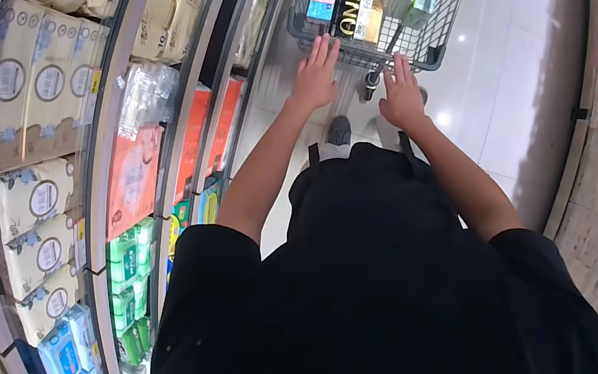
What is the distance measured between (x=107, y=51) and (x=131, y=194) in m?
0.382

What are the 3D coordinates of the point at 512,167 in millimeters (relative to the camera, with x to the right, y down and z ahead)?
(1085, -65, 1406)

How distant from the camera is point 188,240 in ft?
1.198

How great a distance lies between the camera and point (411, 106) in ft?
1.847

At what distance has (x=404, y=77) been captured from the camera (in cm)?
61.0

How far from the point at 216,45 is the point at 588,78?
176.4 cm

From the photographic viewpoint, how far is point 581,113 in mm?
1168

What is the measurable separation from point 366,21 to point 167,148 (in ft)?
2.141

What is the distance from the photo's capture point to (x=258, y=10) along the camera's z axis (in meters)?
1.078

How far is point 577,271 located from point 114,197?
1.776 m

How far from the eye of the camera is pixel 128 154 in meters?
0.661

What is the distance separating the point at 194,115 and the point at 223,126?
26.5 centimetres

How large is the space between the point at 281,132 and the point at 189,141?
532 millimetres

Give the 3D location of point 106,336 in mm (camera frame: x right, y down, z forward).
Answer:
(-446, 359, 596)

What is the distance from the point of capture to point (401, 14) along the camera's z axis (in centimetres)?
80.3

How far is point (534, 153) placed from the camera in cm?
134.1

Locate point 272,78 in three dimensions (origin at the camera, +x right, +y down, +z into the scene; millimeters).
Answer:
(-121, -474, 1381)

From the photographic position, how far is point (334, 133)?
138.8cm
